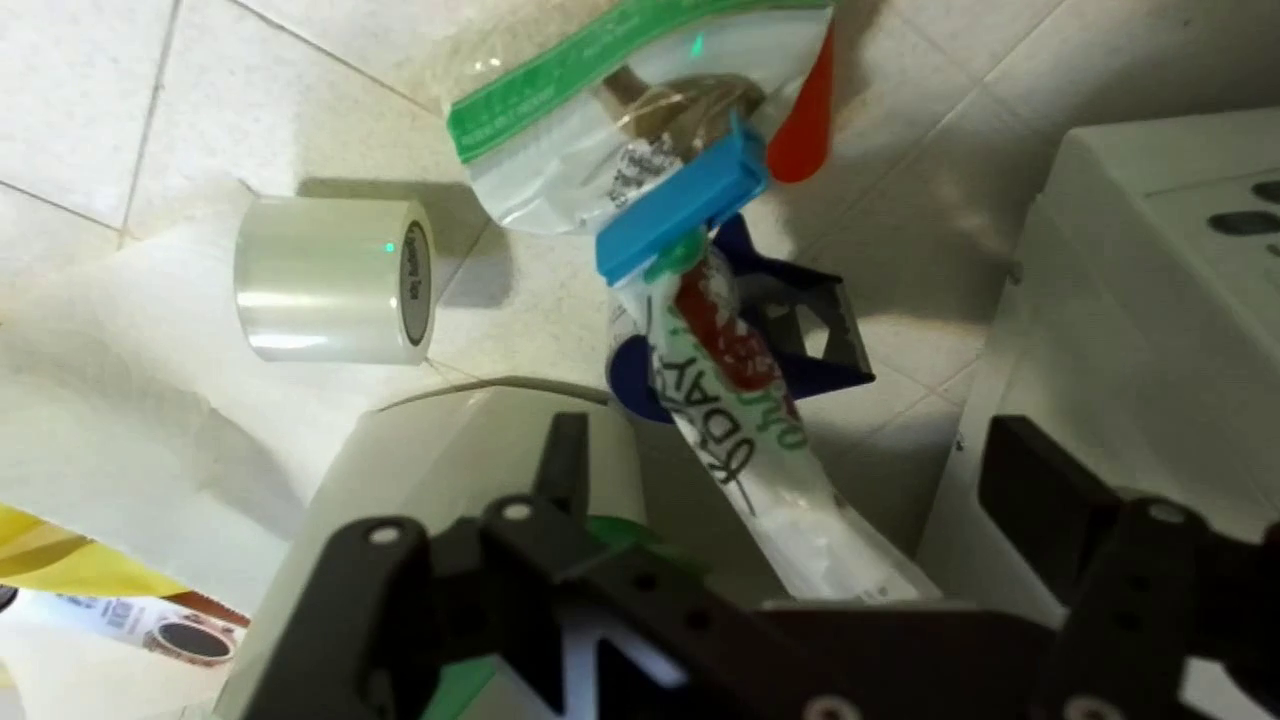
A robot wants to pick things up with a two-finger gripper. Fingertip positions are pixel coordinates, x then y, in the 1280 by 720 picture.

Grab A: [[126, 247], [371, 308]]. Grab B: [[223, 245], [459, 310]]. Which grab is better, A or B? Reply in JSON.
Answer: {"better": "B", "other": "finger_hits_object"}

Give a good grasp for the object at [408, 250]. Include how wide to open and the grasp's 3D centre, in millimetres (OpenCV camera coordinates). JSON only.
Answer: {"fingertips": [[209, 222], [467, 328]], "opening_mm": 90, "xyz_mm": [-105, -29, 258]}

